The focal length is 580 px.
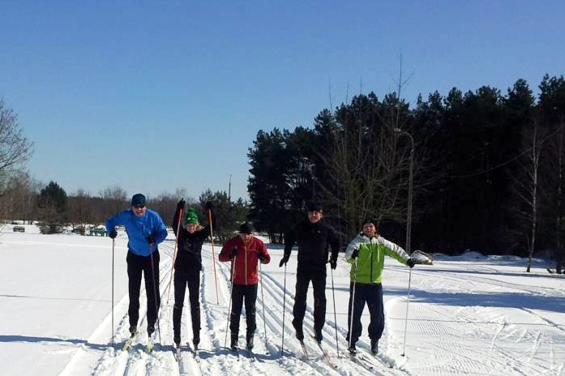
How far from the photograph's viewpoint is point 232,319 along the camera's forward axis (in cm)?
724

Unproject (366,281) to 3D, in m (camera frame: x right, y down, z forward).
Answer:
(1.07, 1.18, 7.32)

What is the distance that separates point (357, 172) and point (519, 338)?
51.3 feet

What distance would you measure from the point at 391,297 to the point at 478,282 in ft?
23.1

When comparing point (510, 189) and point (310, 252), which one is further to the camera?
point (510, 189)

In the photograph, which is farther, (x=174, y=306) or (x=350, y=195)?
(x=350, y=195)

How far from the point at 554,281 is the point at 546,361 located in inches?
661

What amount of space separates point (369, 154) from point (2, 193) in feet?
74.8

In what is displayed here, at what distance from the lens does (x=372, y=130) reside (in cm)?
3141

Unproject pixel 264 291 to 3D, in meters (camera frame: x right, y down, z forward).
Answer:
(-0.43, 2.50, 14.01)

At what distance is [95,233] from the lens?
2489 inches

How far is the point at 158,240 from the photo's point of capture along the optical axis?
7.30 m

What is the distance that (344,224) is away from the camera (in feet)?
110

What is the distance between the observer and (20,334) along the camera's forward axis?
7.74 m

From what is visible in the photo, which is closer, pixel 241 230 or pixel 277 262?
pixel 241 230

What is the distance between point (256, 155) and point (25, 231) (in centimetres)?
2850

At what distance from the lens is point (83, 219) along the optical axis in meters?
70.0

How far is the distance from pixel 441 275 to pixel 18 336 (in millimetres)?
16921

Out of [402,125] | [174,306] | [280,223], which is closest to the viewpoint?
[174,306]

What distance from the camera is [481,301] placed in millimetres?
13375

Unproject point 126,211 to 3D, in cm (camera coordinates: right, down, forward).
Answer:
(-201, 30, 749)

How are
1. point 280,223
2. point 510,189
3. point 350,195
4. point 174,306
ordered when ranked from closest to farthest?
1. point 174,306
2. point 350,195
3. point 510,189
4. point 280,223

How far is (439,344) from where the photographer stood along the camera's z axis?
8.03m
